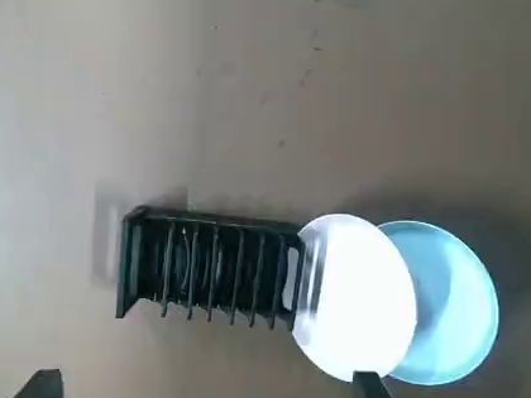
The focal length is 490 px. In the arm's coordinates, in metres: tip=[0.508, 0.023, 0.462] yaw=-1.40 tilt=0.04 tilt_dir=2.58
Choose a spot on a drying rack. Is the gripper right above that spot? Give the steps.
Drying rack: at (210, 267)
Spot straight below the gripper: (241, 195)
Offset right in the picture ≈ -0.038 m
Offset up in the picture ≈ -0.084 m
Picture right, in the arm's axes = (cos(yaw), sin(yaw)) = (cos(-1.40), sin(-1.40)) = (0.170, -0.985)
Picture up, in the arm's axes = (-sin(yaw), cos(yaw)) = (0.985, 0.170)
Move = offset right * picture right + offset up * picture up = -0.038 * (0.170, -0.985) + (-0.084) * (0.985, 0.170) = (-0.089, 0.023) m
Goal = tip + move = (0.508, 0.023) + (-0.089, 0.023) = (0.419, 0.046) m
Distance to move = sqrt((-0.089)^2 + 0.023^2) = 0.092 m
Lined up (within 0.02 m)? 0.092 >= 0.02, so no
